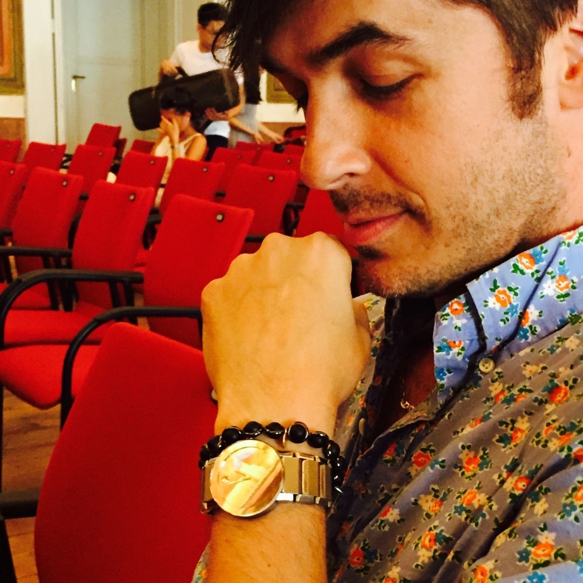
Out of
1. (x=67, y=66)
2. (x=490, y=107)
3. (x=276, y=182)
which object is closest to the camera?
(x=490, y=107)

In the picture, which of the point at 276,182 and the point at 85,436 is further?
the point at 276,182

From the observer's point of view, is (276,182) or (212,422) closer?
(212,422)

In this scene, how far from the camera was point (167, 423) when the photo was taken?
1103mm

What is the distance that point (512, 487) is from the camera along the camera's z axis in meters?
0.64

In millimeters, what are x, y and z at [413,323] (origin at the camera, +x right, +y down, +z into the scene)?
(161, 41, 984)

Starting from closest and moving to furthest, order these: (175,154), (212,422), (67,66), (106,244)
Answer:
1. (212,422)
2. (106,244)
3. (175,154)
4. (67,66)

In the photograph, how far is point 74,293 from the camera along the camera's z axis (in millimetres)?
2996

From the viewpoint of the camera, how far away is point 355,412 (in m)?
1.04

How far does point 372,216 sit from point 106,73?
965 centimetres

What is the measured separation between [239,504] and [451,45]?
520mm

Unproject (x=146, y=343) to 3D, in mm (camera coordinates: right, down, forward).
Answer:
(-227, 81, 1168)

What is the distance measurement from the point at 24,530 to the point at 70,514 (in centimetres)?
111

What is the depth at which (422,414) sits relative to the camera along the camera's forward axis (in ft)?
2.65

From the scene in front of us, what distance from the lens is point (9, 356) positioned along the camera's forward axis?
2.22m

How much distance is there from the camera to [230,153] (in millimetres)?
5223

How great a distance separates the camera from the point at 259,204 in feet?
12.2

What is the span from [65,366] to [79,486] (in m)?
0.84

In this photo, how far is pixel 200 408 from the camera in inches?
42.3

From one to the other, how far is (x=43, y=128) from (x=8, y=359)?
22.3 ft

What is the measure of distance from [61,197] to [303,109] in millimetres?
2468

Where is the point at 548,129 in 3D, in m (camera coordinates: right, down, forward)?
(0.27, -0.17, 0.80)
